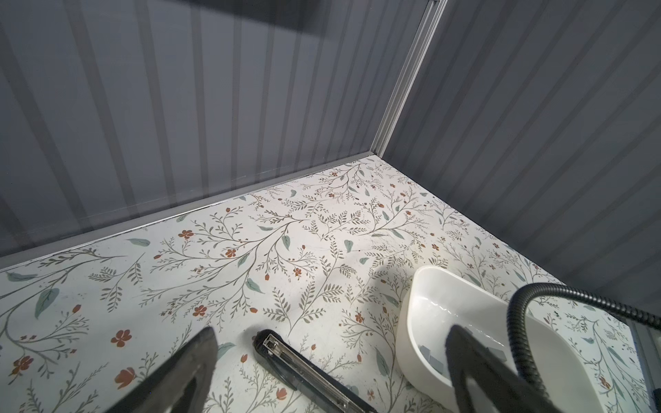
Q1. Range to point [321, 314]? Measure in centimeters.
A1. It's 33.0 centimeters away.

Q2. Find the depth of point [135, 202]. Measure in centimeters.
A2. That's 37.4 centimeters.

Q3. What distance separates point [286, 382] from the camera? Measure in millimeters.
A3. About 256 millimeters from the camera.

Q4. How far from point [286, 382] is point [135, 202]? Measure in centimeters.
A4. About 34.6 centimeters.

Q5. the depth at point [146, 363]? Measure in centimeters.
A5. Looks like 24.0 centimeters.

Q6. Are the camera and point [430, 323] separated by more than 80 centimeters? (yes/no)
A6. no

